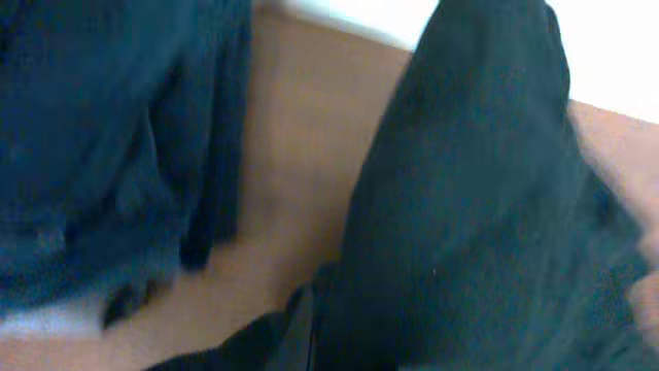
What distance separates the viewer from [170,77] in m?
0.204

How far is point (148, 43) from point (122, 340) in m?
0.181

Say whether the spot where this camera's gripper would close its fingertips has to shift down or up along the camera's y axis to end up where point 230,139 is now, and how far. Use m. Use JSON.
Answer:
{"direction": "up", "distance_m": 0.065}

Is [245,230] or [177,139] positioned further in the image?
[245,230]

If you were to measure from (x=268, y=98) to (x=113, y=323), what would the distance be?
0.187m

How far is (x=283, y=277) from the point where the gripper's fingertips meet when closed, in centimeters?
13.3

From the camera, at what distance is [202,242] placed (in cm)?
19.3

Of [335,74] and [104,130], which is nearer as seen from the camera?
[104,130]

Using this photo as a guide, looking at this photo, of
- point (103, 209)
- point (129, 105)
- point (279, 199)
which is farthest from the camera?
point (279, 199)

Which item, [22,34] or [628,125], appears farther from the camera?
[628,125]

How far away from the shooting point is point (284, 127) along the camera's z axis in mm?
263

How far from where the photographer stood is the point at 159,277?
176 millimetres

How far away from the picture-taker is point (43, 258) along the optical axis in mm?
158

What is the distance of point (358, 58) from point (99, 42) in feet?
0.635

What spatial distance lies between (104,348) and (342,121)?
21.9cm

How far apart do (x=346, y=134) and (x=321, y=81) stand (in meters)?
0.053

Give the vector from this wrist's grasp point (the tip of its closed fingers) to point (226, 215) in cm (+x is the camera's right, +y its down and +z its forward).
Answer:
(-6.6, -1.5, 11.7)

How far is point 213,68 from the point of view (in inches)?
8.70

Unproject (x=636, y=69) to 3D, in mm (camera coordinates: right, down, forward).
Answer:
(268, -103, 291)

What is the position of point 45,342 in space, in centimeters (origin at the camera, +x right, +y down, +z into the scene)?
(-16.5, 9.0, 19.1)

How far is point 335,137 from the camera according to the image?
0.265 metres

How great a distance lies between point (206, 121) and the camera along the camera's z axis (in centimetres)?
20.8

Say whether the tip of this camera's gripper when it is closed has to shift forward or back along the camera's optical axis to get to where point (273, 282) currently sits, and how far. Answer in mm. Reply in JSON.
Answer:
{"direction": "forward", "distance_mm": 125}

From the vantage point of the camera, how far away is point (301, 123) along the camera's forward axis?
266mm

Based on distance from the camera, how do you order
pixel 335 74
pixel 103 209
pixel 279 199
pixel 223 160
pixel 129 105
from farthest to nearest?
pixel 335 74, pixel 279 199, pixel 223 160, pixel 129 105, pixel 103 209

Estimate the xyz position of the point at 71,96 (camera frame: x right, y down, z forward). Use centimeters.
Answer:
(-14.9, -5.2, 18.9)

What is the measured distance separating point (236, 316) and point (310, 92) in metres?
0.179
